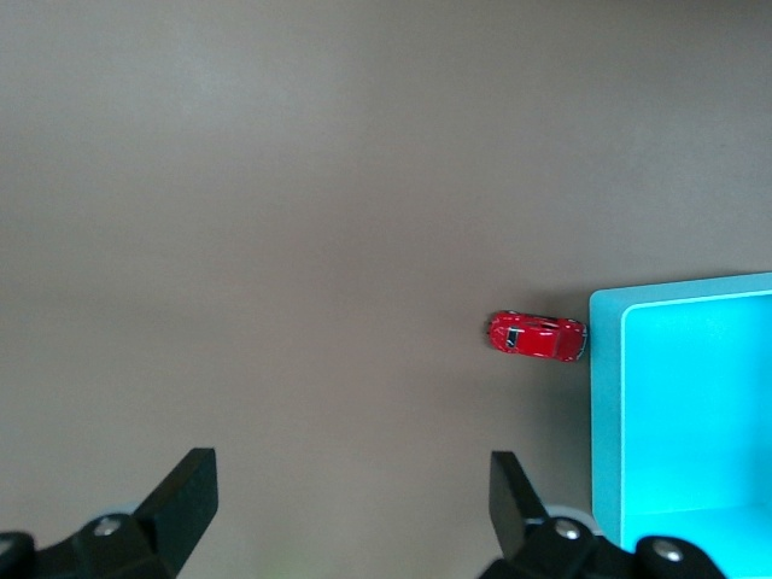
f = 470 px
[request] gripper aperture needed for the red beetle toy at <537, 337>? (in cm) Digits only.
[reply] 4
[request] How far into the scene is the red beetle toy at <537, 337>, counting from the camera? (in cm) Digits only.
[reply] 51
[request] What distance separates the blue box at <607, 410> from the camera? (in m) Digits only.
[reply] 0.50
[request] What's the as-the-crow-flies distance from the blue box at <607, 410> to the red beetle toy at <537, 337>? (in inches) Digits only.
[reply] 4
